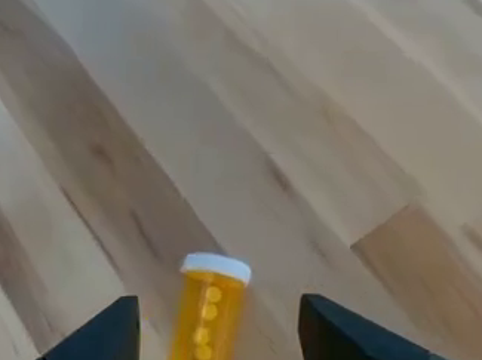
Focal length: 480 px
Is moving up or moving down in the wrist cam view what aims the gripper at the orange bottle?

down

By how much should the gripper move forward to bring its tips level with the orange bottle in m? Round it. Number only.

0.06

